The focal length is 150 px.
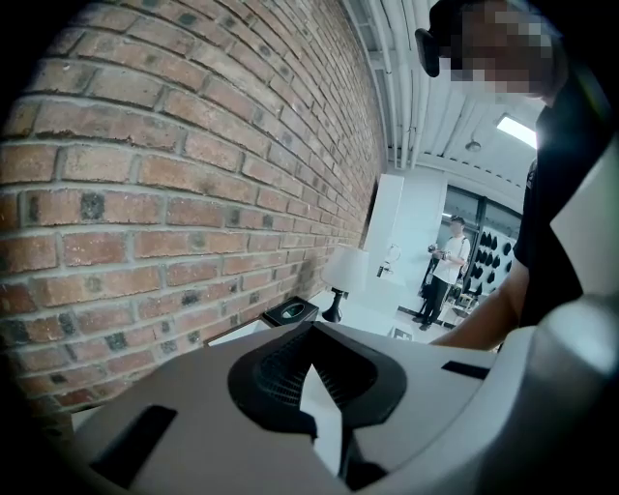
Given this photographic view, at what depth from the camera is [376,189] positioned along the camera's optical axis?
1.759 metres

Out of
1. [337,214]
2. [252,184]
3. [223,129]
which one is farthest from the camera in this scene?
[337,214]

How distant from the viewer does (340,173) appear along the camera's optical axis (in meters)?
0.710

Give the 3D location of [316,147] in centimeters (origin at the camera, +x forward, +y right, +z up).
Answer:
(47.4, 2.9, 37.1)

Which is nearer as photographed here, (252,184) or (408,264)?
(252,184)

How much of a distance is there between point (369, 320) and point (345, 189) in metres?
0.769

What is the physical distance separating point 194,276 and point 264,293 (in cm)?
24.8

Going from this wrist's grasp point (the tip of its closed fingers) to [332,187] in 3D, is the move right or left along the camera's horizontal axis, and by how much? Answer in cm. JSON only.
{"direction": "right", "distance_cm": 10.5}

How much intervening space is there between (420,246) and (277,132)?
269.9 centimetres

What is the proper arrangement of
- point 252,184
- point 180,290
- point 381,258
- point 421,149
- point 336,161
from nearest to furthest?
point 180,290 < point 252,184 < point 336,161 < point 381,258 < point 421,149

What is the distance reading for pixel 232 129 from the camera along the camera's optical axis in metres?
0.224

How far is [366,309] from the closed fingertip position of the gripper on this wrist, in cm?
85.9

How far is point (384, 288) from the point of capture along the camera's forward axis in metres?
1.537

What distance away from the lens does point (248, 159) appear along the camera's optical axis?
0.280m

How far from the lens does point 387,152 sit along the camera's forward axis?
202.0 cm

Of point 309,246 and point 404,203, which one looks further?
point 404,203

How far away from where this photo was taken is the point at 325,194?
0.635 m

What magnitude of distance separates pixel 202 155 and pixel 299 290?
0.631 meters

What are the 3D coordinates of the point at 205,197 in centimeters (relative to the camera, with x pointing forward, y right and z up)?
(23.4, -19.5, 9.6)

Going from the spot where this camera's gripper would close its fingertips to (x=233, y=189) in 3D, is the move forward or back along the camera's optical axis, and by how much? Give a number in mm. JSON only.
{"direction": "forward", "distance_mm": 169}

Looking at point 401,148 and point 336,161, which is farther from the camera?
point 401,148

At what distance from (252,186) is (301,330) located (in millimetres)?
327

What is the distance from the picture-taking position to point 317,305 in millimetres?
790

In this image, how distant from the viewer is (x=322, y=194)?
2.008ft

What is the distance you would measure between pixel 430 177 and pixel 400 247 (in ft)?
4.628

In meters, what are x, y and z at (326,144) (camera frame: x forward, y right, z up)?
(0.519, 0.071, 0.423)

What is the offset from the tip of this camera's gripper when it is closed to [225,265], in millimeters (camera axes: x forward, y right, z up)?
(207, -205, 13)
